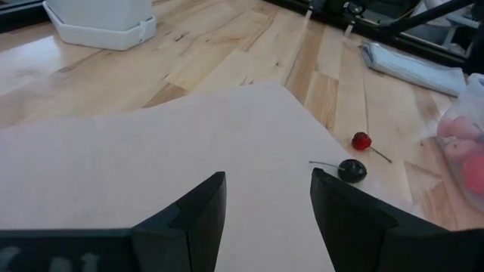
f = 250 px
Q1. In the wrist camera image, does the small red cherry at (362, 141) need to be moved right or left to be at the beige cloth at (137, 166)?
A1. Left

Q2. which direction does the beige cloth at (137, 166) need to be dragged to reach the dark cherry at (352, 170), right or left?
A2. Right

